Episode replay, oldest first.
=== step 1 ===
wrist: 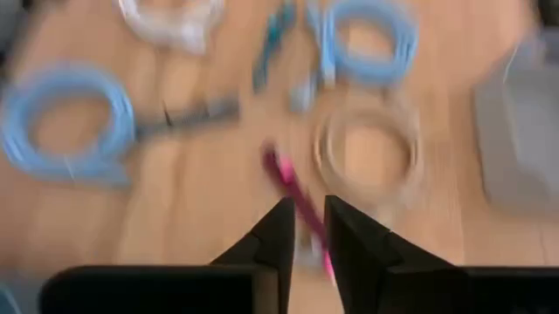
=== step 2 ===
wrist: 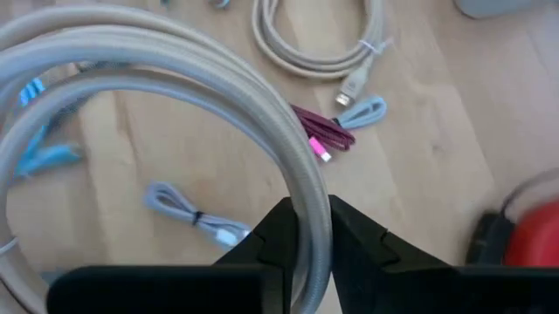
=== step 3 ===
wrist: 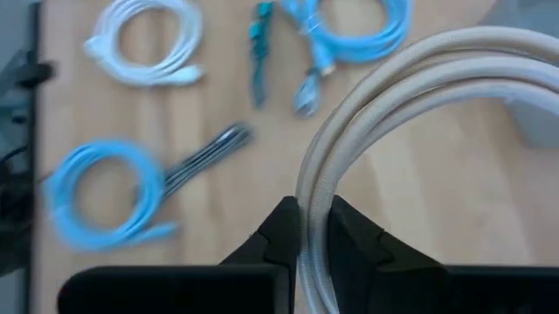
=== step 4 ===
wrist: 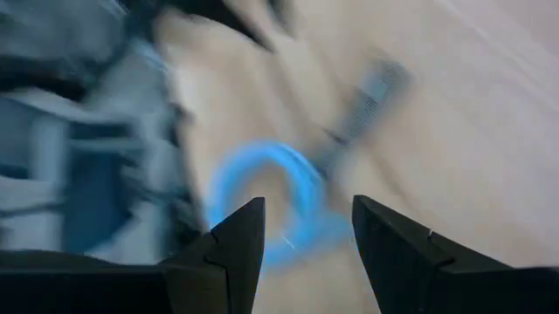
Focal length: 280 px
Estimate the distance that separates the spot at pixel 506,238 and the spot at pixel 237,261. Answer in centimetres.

About 21.8cm apart.

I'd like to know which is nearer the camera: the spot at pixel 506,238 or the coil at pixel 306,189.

The spot at pixel 506,238 is the nearer one.

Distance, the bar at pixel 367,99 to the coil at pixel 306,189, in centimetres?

10.0cm or so.

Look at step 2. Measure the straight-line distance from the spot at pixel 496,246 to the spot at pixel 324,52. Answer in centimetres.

roughly 24.7cm

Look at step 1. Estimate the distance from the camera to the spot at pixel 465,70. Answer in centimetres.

That's 40.1cm.

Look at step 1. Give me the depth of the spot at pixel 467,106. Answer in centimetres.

I'd say 38.2cm.

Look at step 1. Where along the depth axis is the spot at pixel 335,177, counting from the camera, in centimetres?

33.2cm, roughly.

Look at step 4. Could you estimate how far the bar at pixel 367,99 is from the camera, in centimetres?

Roughly 26.1cm from the viewpoint.

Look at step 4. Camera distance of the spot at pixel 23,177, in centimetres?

Roughly 126.8cm.

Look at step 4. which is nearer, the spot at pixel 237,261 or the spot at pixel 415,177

Looks like the spot at pixel 237,261.

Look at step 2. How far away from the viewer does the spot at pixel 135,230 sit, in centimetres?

Its depth is about 27.5cm.

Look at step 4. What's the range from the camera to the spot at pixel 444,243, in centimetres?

6.6cm.

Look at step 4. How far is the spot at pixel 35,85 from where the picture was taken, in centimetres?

The camera is 55.7cm from the spot at pixel 35,85.

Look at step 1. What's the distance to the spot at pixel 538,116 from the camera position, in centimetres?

About 38.1cm.

